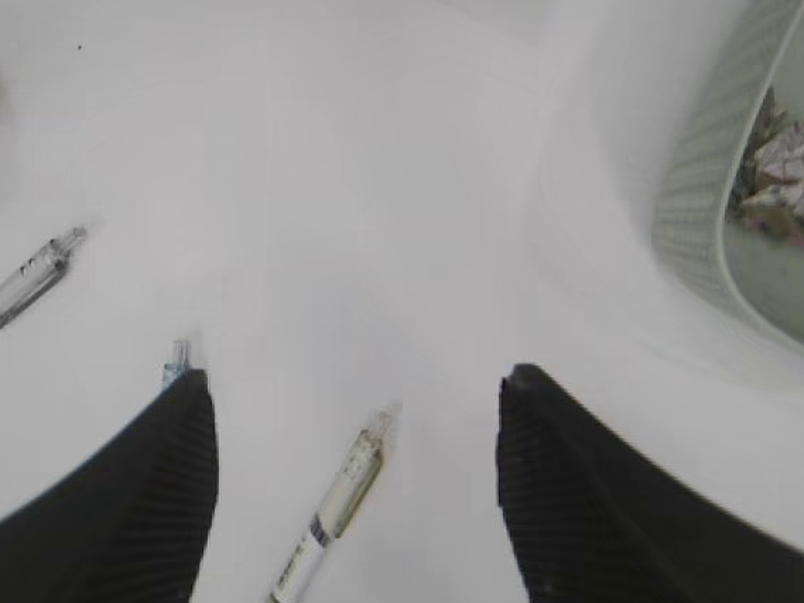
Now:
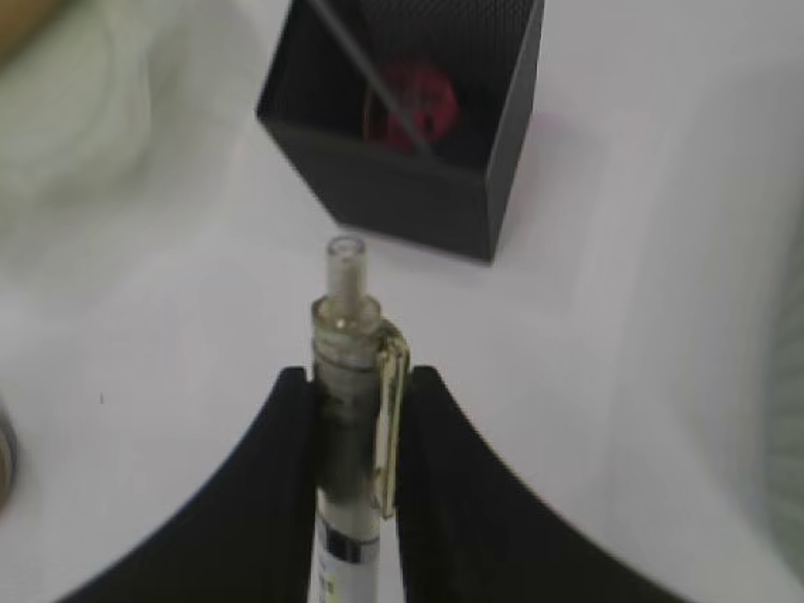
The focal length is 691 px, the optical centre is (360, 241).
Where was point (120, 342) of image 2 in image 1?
out of view
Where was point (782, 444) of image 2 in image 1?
[678, 177]
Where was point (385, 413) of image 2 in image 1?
moved
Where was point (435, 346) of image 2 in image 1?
[408, 58]
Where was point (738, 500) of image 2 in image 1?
[625, 226]
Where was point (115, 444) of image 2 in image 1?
[91, 92]
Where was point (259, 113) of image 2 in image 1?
out of view
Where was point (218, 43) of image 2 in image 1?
out of view
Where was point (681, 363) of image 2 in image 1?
[615, 111]
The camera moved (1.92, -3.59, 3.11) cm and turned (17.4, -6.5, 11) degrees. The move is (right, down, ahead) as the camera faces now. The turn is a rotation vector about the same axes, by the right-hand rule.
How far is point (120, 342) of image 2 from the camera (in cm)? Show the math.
In image 1: out of view, so can't triangulate
Depth by eye ≈ 31.5 cm
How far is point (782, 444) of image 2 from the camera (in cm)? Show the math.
In image 1: (678, 177)
Lens distortion: small
Without the rotation = (678, 177) rotated by (-17.4, 6.5, -11) degrees = (782, 318)
Disparity in y = 318 − 444 = -126 px
Pixels from centre = 318 − 241 = 77 px
Depth = (focal length × move down − pixels from centre × move ahead) / disparity = (691 × (-3.59) − 77 × 3.11) / (-126) = (-2480.69 − 239.47) / (-126) = -2720.16 / (-126) = 21.6 cm
